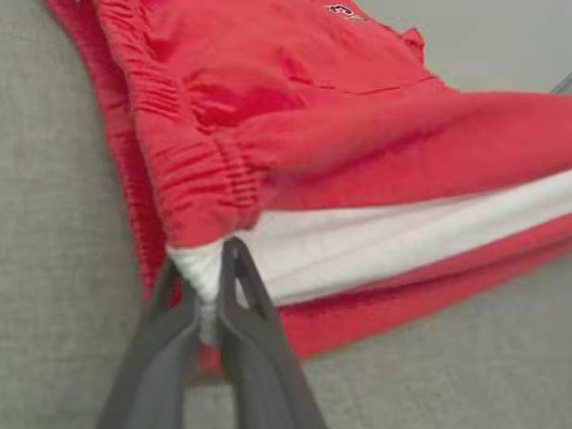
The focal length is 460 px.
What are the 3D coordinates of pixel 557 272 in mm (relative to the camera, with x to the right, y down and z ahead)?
(139, 30, 254)

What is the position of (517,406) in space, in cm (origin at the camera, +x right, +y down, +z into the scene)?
(8.4, 7.0, 17.7)

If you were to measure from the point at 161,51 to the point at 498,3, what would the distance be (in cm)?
80.6

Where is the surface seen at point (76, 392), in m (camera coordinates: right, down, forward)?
(-0.049, 0.042, 0.102)

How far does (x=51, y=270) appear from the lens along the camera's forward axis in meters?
0.115

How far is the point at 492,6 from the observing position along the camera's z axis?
2.710 feet

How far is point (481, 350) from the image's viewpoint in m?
0.185

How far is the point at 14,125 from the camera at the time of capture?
13.8 cm

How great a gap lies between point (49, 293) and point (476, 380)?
14.8 centimetres

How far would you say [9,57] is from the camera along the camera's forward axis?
0.514ft

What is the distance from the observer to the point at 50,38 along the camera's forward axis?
0.175 metres

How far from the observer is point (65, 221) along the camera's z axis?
126mm

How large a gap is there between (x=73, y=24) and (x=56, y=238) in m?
0.111

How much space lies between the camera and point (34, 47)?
0.547 ft

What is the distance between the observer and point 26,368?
99mm
